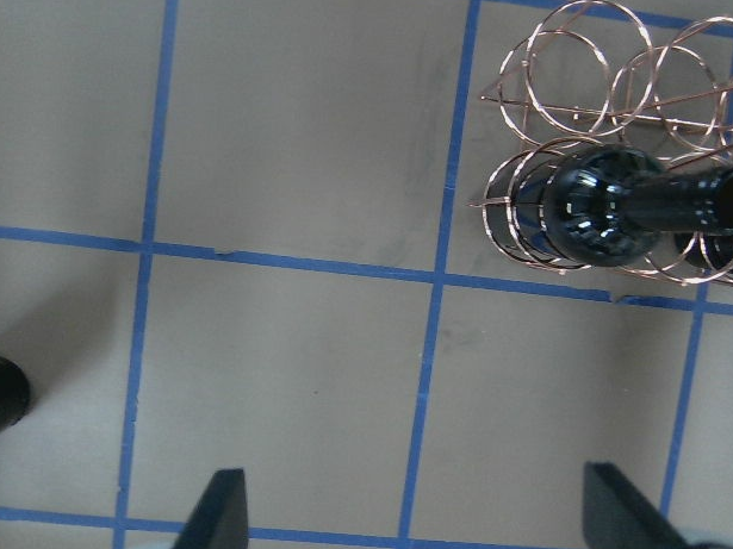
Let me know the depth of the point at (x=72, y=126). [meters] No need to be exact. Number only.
0.45
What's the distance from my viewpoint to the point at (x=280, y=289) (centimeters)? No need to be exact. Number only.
47
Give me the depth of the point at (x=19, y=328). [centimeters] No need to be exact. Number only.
46
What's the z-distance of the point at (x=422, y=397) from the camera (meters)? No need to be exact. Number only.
0.48
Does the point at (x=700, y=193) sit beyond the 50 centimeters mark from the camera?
No
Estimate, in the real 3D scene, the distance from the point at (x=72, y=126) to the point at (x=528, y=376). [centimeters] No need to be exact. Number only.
43
